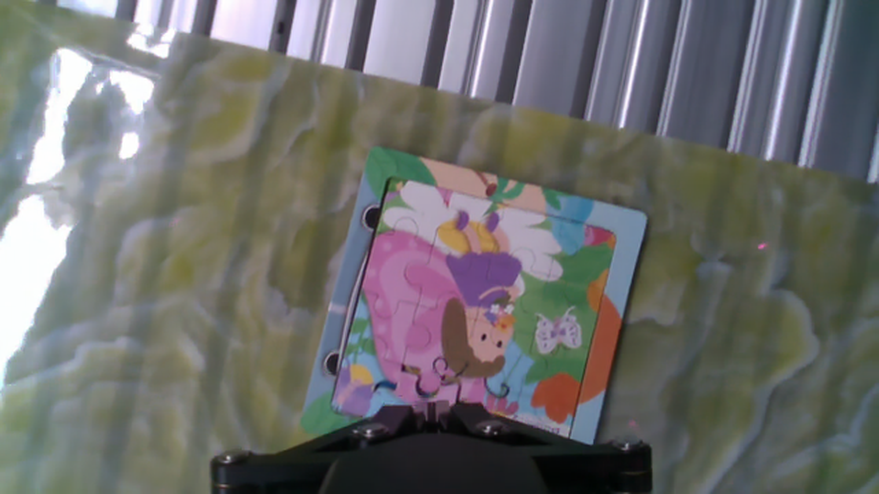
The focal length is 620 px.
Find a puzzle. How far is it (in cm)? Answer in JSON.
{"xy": [480, 287], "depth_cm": 31.9}
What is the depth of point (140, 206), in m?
0.318
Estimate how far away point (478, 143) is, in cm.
32.5
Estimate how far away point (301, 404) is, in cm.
31.9
